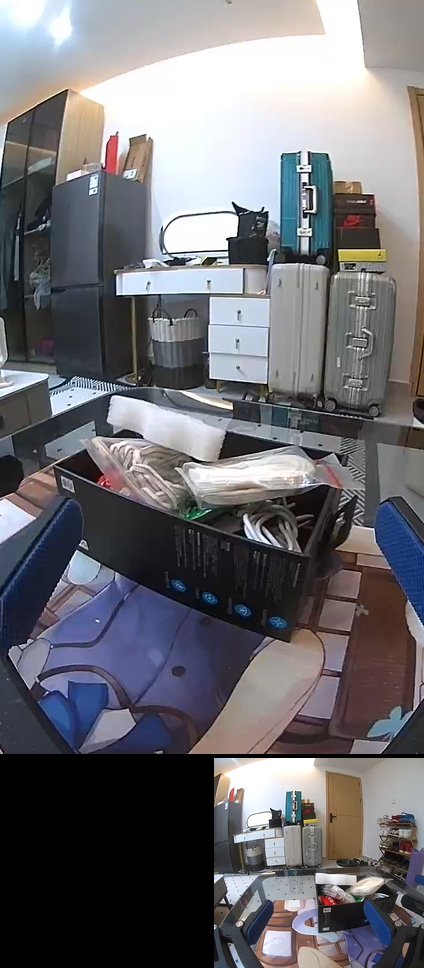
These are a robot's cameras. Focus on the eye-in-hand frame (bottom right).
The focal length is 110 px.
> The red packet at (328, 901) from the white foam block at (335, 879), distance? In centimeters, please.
approx. 4.8 cm
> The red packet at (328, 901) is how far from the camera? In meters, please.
approx. 0.204 m
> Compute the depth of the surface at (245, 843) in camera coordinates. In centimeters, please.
approx. 187.4 cm
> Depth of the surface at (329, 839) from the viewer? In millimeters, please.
approx. 2343 mm
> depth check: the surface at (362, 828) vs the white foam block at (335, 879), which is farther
the surface at (362, 828)
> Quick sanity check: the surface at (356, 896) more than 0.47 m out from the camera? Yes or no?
no
